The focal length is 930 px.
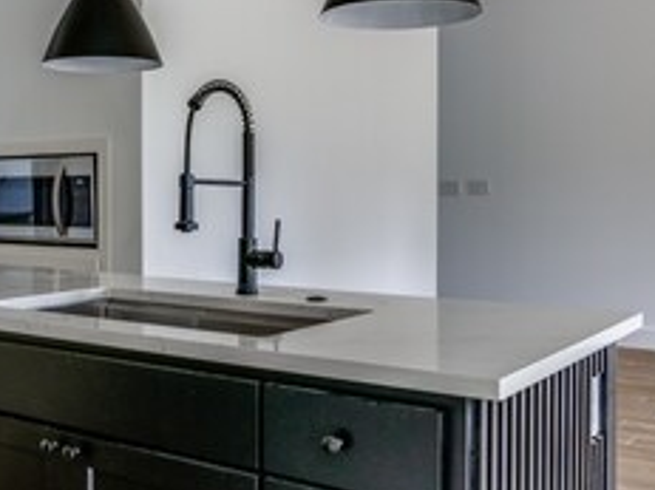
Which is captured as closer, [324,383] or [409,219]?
[324,383]

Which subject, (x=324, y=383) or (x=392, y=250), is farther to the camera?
(x=392, y=250)

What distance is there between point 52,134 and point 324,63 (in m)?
1.61

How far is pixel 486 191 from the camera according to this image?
24.0ft

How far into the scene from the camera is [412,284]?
18.7 feet

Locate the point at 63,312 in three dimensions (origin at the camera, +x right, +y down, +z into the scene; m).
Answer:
(-0.63, 0.16, 2.14)

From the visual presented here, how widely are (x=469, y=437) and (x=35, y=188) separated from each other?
2.94 m

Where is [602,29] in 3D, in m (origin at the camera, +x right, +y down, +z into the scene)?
(1.83, -1.49, 6.78)

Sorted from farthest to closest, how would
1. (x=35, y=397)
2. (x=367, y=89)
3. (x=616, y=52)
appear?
1. (x=616, y=52)
2. (x=367, y=89)
3. (x=35, y=397)

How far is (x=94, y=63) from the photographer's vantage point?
9.13 feet

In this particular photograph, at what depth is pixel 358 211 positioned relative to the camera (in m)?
5.13

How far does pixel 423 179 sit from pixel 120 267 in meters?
2.60

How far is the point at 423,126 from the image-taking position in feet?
19.3

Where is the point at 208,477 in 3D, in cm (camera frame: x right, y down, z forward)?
(-21, 40, 159)

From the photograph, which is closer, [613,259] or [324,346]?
[324,346]

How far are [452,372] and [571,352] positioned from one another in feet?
1.08

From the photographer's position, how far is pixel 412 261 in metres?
5.68

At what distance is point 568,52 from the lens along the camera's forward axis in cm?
691

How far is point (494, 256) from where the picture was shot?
7.31m

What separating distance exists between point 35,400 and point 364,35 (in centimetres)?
377

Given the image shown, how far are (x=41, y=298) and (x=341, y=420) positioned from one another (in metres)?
0.99

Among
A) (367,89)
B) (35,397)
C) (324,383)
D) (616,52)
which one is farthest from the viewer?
(616,52)

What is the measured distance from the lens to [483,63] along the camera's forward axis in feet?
23.7
